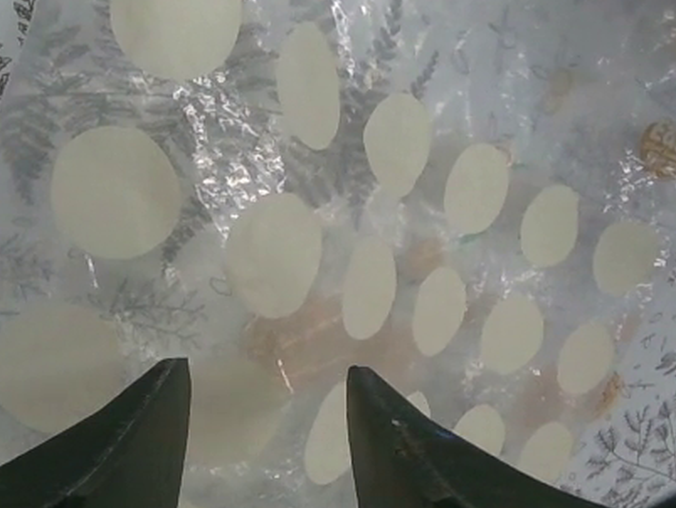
### Estimate the camera's range to the surface at x=126, y=475. Reply in plain English.
Somewhere near 3.3 inches.

### The surface at x=283, y=490 vs the surface at x=24, y=244: is the first one farther from the camera?
yes

### I'm trying to figure out if the surface at x=525, y=93 or the surface at x=607, y=409 is closer to the camera. Which? Reply in plain English.
The surface at x=525, y=93 is nearer the lens.

